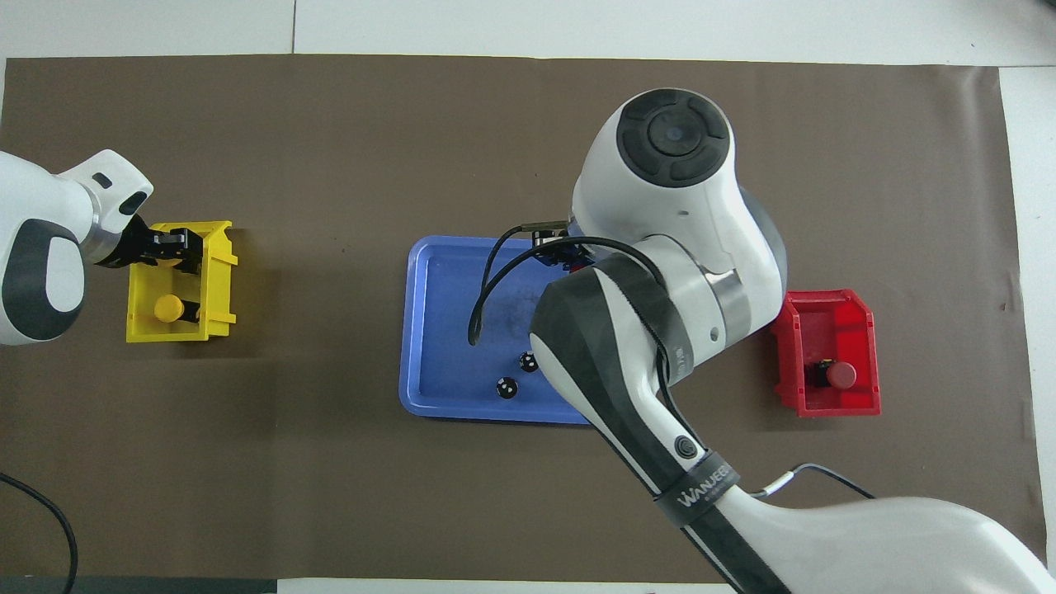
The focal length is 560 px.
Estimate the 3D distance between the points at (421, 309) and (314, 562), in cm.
39.3
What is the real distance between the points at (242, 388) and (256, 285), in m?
0.15
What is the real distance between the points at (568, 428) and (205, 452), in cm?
53.2
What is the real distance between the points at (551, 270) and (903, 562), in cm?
61.4
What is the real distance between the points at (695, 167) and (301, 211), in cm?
70.0
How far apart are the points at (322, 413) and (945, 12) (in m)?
1.17
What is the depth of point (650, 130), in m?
0.35
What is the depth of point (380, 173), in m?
0.88
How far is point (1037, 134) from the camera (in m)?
0.89
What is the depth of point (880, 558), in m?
0.29
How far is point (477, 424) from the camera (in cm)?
83.6
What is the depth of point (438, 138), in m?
0.89
